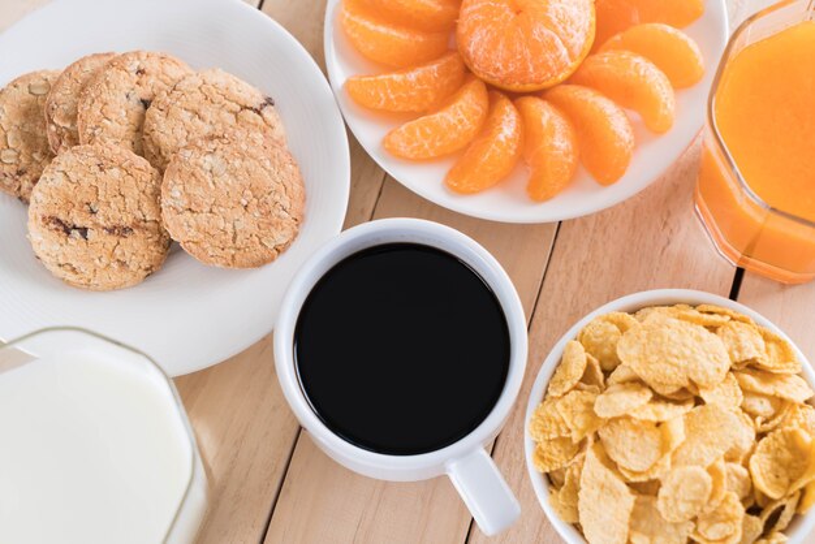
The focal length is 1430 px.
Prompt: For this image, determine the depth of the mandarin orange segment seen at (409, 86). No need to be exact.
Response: About 22 inches.

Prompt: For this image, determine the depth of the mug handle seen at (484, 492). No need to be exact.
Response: About 18 inches.

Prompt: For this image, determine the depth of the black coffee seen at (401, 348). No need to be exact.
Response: About 20 inches.

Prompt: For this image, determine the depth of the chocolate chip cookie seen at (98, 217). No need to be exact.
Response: About 21 inches.

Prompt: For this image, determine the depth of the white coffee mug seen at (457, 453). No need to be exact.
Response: About 19 inches.

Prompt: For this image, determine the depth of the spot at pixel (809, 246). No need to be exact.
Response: About 20 inches.

